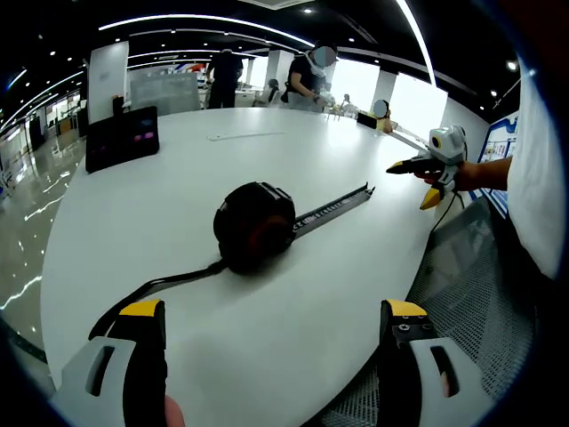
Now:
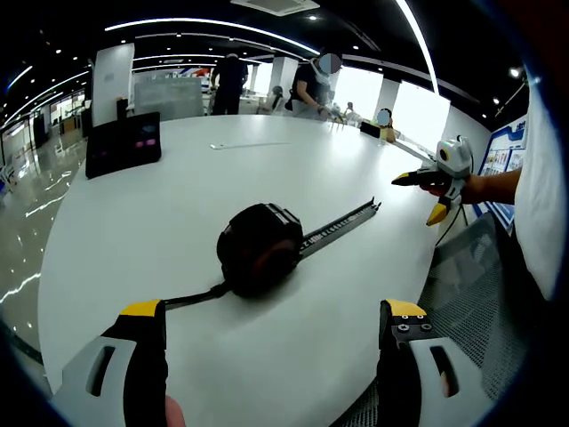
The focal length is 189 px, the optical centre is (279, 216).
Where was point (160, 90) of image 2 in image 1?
[156, 86]
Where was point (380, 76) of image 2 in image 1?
[377, 68]
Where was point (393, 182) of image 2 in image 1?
[388, 171]
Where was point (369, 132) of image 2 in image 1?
[366, 124]
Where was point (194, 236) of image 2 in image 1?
[192, 219]
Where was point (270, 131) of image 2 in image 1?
[266, 122]
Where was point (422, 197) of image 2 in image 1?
[416, 183]
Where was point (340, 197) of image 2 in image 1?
[334, 183]
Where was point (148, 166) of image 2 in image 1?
[146, 159]
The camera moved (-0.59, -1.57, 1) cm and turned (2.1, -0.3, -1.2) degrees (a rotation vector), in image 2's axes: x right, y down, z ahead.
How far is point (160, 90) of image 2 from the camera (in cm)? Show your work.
Match in image 1: (156, 86)
Lens distortion: too large to triangulate
Estimated depth ≈ 74.7 cm
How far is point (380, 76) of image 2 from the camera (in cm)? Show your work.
Match in image 1: (377, 68)
Lens distortion: too large to triangulate
Estimated depth ≈ 368.8 cm
